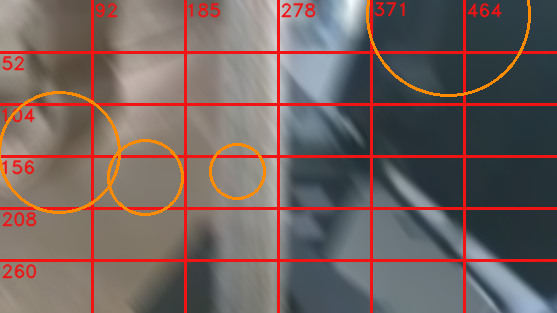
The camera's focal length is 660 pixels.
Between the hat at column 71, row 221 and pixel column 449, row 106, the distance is 259cm.
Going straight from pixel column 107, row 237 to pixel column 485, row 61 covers 248cm.
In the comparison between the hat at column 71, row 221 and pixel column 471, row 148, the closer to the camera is the hat at column 71, row 221.
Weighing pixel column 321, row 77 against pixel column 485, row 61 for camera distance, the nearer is pixel column 485, row 61.
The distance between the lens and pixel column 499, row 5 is 242cm.
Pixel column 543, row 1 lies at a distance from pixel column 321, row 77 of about 108cm.
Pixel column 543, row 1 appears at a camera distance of 226cm.
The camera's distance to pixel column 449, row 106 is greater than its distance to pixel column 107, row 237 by 249cm.
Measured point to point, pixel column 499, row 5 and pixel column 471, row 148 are 52cm apart.
